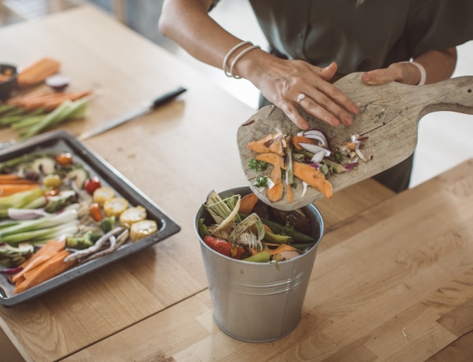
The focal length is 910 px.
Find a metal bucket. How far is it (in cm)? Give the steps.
Location: (258, 286)
Opposite edges: (237, 337), (308, 205)
Apparent size = √((308 − 237)² + (337 − 205)²) = 150 px
Actual size ≈ 21.3 cm
Distance = focal length × actual size / apparent size = 910 × 21.3 / 150 = 129.2 cm
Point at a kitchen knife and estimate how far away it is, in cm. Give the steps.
Location: (132, 114)
Opposite edges: (78, 139), (185, 89)
Apparent size = √((185 − 78)² + (139 − 89)²) = 118 px
Actual size ≈ 24.6 cm
Distance = focal length × actual size / apparent size = 910 × 24.6 / 118 = 189.7 cm
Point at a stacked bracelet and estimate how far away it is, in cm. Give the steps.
Location: (236, 57)
Opposite edges: (225, 73), (248, 42)
Apparent size = √((248 − 225)² + (73 − 42)²) = 39 px
Actual size ≈ 6.6 cm
Distance = focal length × actual size / apparent size = 910 × 6.6 / 39 = 154.0 cm
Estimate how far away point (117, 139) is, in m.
1.813
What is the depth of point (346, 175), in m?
1.335
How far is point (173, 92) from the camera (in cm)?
194.4
